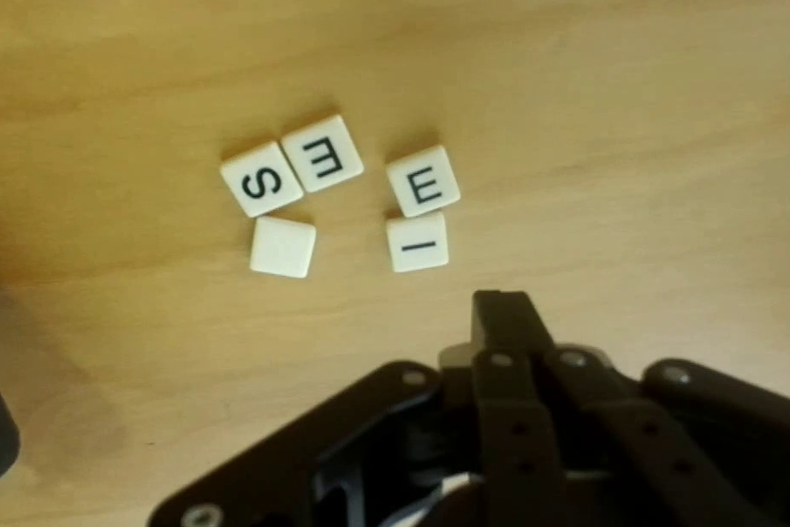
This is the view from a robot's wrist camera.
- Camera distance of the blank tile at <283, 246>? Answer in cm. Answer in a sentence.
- From the lens, the blank tile at <283, 246> is about 19.7 centimeters away.
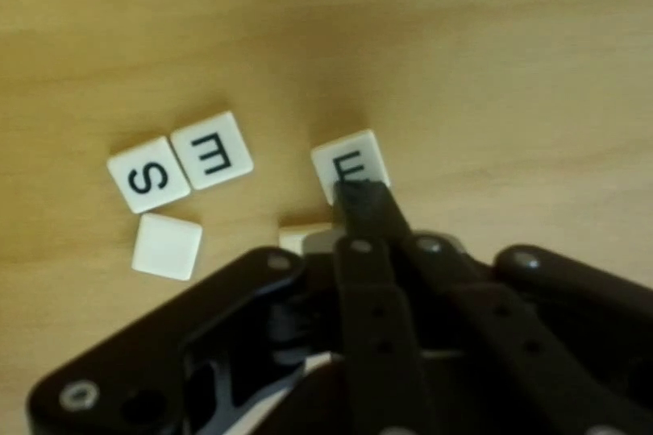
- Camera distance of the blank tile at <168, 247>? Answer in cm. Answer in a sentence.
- From the lens, the blank tile at <168, 247> is about 17.9 centimeters away.
